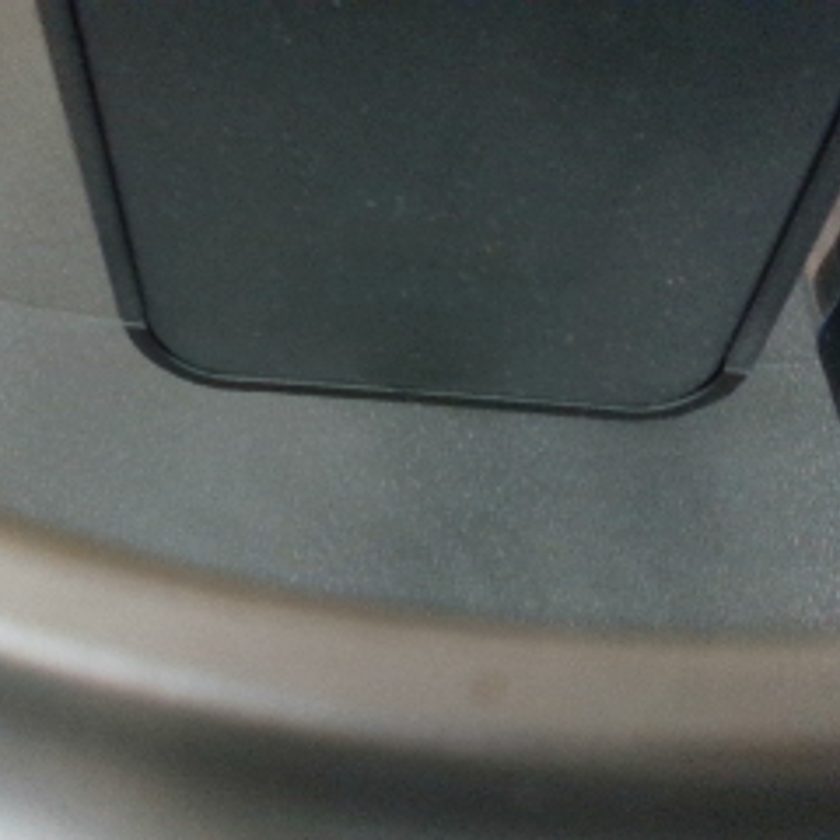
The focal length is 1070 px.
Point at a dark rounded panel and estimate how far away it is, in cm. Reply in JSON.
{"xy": [439, 176], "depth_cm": 16.8}
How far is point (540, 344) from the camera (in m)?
0.198
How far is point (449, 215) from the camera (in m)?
0.174
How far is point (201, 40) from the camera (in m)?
0.152
